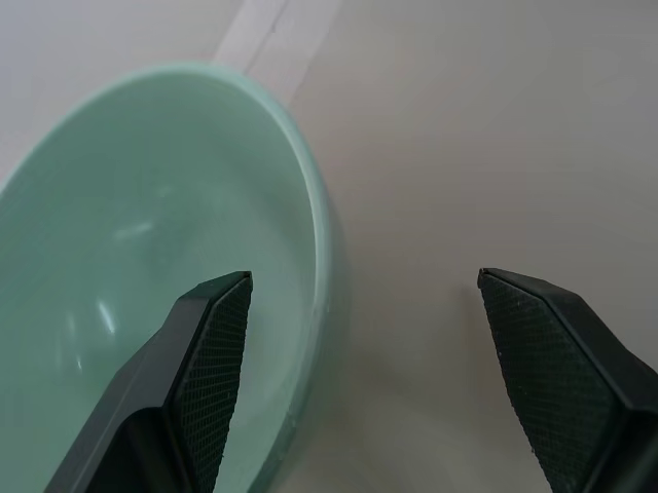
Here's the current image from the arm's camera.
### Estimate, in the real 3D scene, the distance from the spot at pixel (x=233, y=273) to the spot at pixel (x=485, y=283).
6.2 centimeters

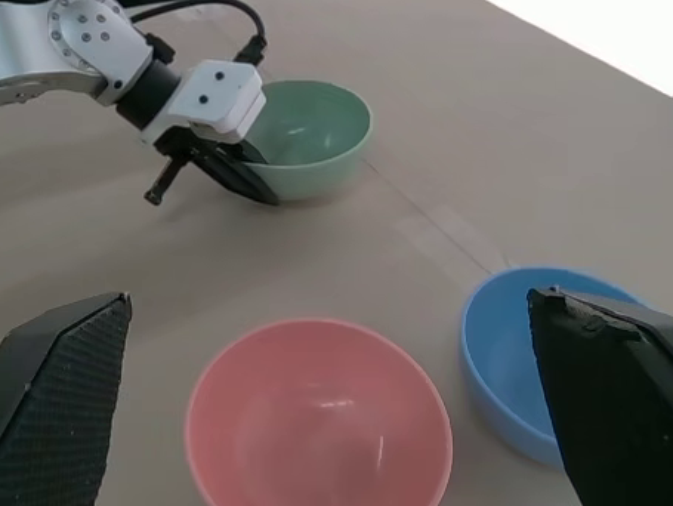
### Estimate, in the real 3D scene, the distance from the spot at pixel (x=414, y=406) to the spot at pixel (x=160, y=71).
26.0 centimeters

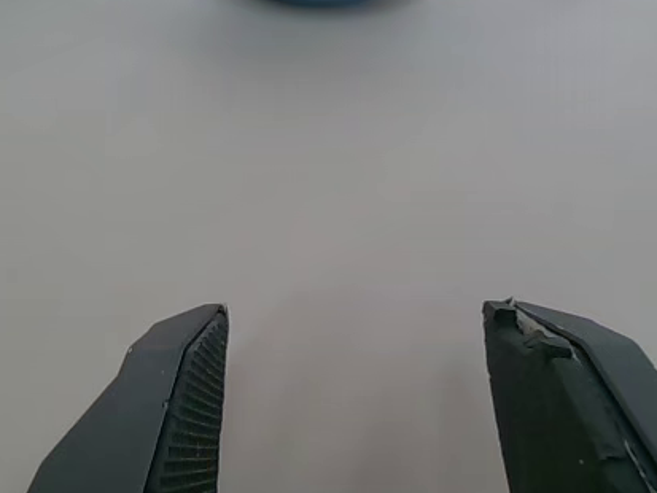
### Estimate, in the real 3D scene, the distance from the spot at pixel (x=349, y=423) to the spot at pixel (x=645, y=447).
5.3 centimeters

